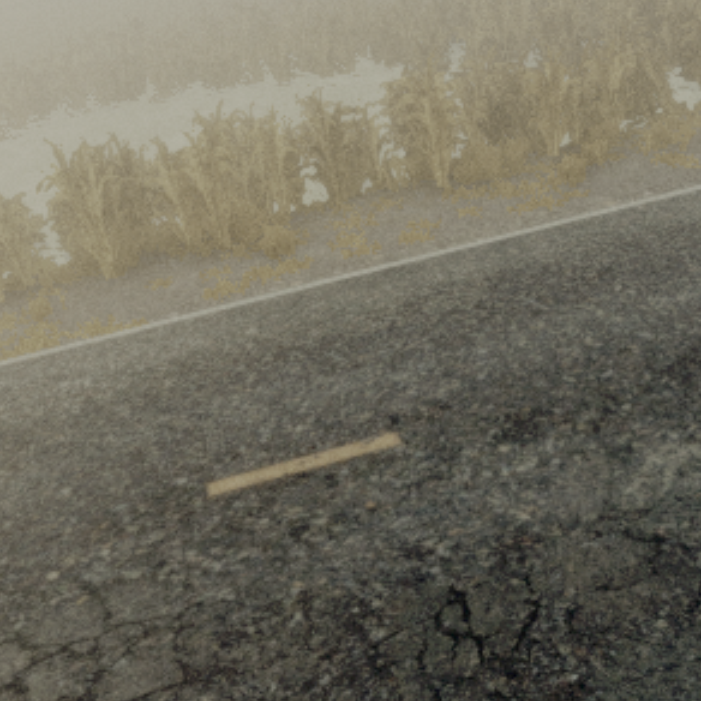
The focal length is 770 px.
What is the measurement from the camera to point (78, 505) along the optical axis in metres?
6.89

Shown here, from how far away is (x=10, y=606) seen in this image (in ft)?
19.7

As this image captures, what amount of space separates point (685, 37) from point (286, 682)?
1475 centimetres

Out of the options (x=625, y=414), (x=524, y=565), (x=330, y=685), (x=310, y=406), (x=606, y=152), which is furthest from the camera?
(x=606, y=152)

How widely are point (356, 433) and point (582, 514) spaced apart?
2125mm

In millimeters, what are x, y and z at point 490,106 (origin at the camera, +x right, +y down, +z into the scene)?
(2581, -4582, 14336)

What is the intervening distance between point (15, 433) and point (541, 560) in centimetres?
549

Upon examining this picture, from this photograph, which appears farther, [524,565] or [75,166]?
[75,166]

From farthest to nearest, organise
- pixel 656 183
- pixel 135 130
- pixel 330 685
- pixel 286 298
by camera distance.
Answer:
pixel 135 130 → pixel 656 183 → pixel 286 298 → pixel 330 685

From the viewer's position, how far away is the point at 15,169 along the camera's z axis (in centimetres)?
2061

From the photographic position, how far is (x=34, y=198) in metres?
18.2

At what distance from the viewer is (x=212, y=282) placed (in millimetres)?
11035

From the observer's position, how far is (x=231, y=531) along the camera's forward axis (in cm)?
638

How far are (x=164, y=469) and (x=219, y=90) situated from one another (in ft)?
61.3

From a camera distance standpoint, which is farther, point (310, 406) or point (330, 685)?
point (310, 406)

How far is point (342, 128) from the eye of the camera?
12.5m

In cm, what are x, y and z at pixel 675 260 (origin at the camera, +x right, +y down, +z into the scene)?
(375, -107, 915)

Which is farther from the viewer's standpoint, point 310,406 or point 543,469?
point 310,406

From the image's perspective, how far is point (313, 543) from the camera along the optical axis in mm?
6159

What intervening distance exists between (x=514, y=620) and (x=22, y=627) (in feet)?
11.9

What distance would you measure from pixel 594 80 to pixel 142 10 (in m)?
30.7

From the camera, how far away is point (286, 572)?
19.5ft
